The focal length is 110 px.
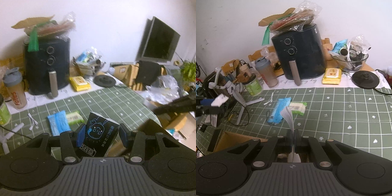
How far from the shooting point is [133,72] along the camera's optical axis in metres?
0.748

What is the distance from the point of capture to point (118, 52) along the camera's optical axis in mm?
1109

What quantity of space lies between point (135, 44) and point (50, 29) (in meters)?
1.067

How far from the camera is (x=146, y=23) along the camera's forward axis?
3.261 ft

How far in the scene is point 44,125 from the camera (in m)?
0.417

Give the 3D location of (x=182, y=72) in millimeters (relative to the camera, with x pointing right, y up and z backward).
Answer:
(1160, 359, -1182)

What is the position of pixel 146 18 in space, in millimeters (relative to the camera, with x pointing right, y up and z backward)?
(533, 906, -947)

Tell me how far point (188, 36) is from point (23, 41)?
2.906m

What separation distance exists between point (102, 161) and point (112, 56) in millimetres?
1162

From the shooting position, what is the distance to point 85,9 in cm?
66.5

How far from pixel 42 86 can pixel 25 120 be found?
19.1 centimetres

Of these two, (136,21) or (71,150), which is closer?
(71,150)

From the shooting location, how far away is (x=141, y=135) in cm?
9.1

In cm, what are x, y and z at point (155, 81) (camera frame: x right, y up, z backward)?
(45.3, 13.4, -79.5)

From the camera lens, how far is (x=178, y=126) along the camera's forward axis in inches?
37.27

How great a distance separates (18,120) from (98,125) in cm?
44.8

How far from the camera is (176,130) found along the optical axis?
36.13 inches

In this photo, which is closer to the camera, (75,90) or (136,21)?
(75,90)

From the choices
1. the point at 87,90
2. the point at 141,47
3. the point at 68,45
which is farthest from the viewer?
the point at 141,47

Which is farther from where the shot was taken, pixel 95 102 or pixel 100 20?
pixel 100 20

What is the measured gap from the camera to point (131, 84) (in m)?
0.794

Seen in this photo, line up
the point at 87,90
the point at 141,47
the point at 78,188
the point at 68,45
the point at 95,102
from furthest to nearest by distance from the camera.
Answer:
the point at 141,47 → the point at 87,90 → the point at 95,102 → the point at 68,45 → the point at 78,188

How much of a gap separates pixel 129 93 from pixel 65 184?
69.1cm
